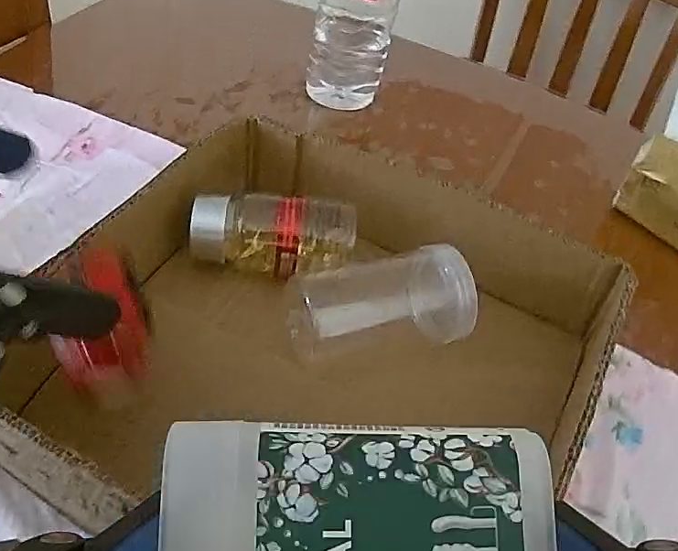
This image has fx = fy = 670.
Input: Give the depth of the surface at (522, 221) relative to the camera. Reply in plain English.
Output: 36.8 cm or so.
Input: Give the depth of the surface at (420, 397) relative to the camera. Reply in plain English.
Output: 34.7 cm or so.
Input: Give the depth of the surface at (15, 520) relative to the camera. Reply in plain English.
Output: 28.3 cm or so.
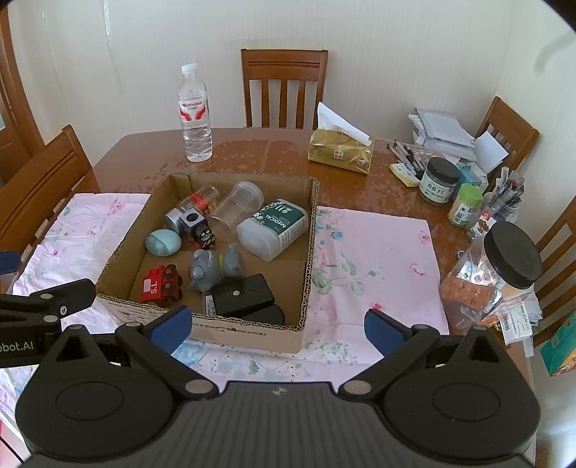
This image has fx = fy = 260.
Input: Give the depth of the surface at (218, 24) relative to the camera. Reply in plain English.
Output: 87.8 cm or so.
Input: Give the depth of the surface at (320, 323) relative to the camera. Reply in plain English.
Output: 32.5 cm or so.
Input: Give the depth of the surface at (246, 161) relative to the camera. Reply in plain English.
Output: 55.4 cm or so.
